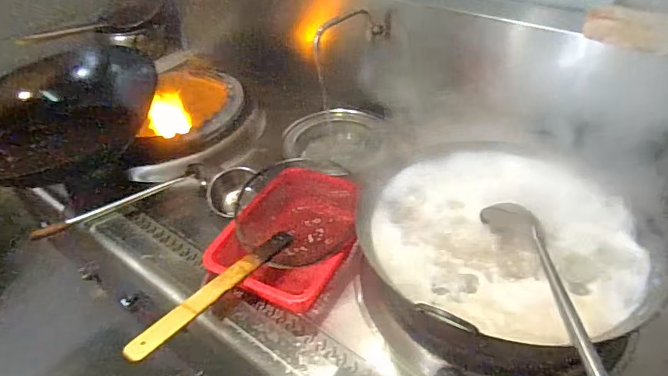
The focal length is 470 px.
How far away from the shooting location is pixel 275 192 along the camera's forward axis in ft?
3.63

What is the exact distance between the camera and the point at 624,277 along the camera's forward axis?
0.77 meters

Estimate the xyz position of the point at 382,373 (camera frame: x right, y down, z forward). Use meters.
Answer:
(0.088, 0.341, 0.861)

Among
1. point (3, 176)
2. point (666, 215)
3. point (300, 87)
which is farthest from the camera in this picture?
point (300, 87)

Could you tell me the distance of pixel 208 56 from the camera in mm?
2000

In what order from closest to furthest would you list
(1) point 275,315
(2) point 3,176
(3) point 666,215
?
(3) point 666,215, (1) point 275,315, (2) point 3,176

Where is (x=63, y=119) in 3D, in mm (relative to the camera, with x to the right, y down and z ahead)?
(-756, -191, 1304)

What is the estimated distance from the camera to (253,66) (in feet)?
6.73

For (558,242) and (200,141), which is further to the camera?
(200,141)

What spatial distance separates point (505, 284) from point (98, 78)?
119.0 centimetres

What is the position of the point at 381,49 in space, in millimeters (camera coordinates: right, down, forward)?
(125, -366, 1226)

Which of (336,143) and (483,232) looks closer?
(483,232)

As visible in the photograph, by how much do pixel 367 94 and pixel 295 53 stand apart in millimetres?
841

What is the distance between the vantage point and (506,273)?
79.2 centimetres

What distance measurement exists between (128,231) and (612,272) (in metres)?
1.02

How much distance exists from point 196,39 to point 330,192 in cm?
124.2

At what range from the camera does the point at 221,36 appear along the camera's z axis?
201.9cm

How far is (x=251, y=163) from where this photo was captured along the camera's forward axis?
1.36 meters

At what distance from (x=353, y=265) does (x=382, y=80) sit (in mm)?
522

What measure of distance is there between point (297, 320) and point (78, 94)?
0.91 m

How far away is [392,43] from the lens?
1.21 metres

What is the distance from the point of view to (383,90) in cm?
125.2
